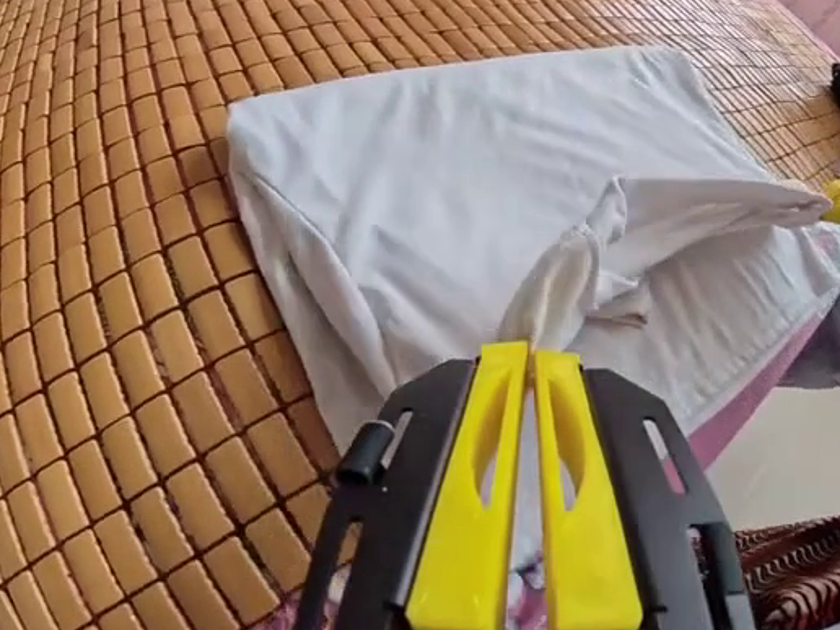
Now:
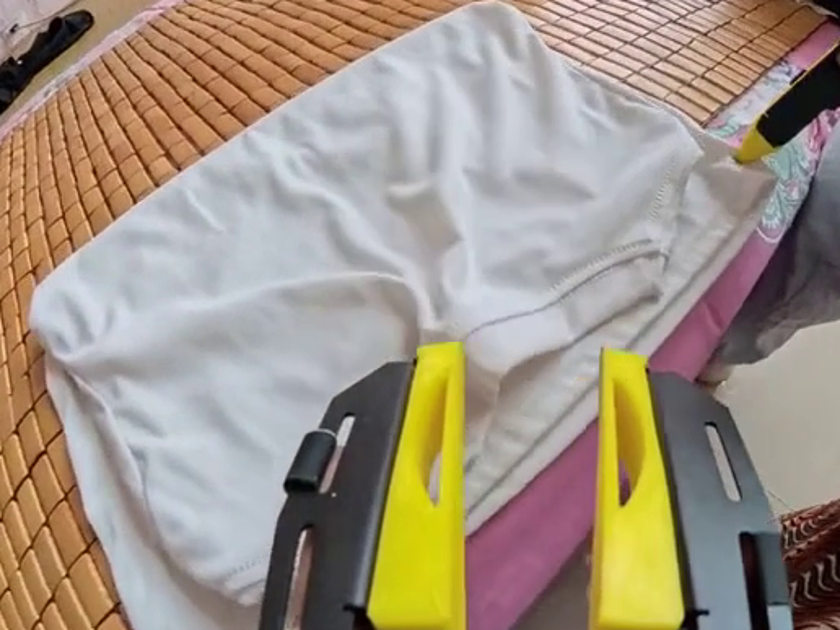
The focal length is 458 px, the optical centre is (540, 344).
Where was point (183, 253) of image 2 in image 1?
[430, 151]
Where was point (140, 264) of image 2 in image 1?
[376, 140]
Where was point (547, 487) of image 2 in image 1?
[701, 436]
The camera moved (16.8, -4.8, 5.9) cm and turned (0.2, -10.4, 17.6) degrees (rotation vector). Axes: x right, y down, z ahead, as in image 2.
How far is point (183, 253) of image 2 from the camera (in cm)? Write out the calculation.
In image 1: (430, 151)
Lens distortion: too large to triangulate
Estimated depth ≈ 23.2 cm
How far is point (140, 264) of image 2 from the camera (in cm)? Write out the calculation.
In image 1: (376, 140)
Lens distortion: too large to triangulate
Estimated depth ≈ 22.6 cm
